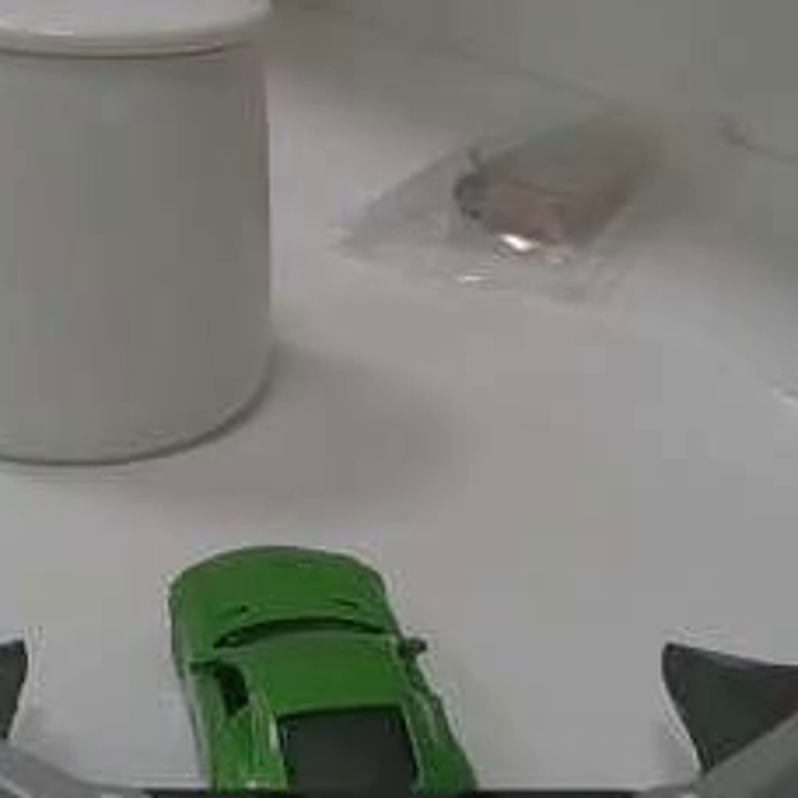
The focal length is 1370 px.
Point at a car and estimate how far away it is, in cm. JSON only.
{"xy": [306, 673], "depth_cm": 20.3}
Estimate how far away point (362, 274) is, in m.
0.42
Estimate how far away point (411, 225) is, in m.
0.44
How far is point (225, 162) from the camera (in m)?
0.29
